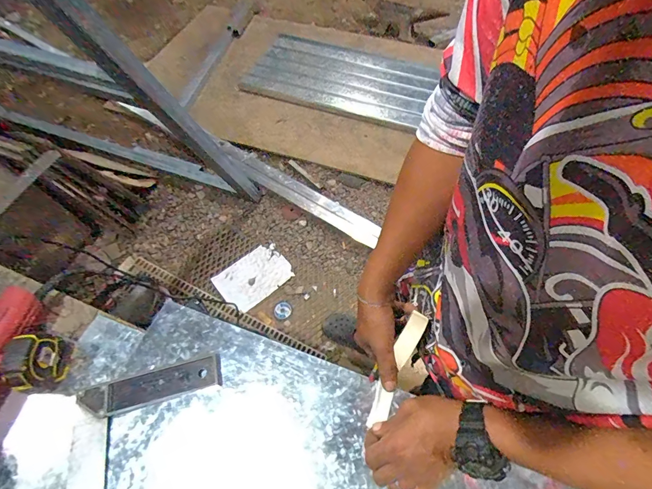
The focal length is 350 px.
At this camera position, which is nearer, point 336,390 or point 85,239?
point 336,390

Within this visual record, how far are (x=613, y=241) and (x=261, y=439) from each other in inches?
17.88

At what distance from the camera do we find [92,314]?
1.926 ft

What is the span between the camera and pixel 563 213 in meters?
0.22

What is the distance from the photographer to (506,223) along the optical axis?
0.906 feet

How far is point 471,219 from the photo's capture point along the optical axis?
0.32 meters

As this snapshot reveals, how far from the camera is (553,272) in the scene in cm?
24.9

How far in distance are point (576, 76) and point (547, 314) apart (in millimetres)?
172

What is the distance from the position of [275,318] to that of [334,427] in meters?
0.97

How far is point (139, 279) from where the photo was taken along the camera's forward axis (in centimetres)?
140.6

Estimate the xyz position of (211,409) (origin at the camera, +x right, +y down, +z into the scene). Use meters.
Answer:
(-0.156, 0.225, 0.493)

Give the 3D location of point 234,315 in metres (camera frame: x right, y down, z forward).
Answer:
(-0.353, 0.277, 1.392)

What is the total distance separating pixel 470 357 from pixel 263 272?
46.15 inches

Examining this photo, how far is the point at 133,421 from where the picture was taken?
18.96 inches

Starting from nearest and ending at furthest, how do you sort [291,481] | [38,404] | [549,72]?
[549,72]
[291,481]
[38,404]

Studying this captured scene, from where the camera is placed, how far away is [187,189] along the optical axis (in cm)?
171.3

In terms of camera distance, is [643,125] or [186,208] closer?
[643,125]

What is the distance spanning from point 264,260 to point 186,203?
0.51 meters

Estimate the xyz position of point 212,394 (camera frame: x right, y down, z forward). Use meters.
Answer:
(-0.157, 0.209, 0.500)

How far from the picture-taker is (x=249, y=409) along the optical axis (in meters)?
0.49

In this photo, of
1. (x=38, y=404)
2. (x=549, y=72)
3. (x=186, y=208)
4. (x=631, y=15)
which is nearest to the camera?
(x=631, y=15)

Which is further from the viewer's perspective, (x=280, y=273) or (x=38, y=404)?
(x=280, y=273)

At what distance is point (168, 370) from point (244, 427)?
0.448 feet
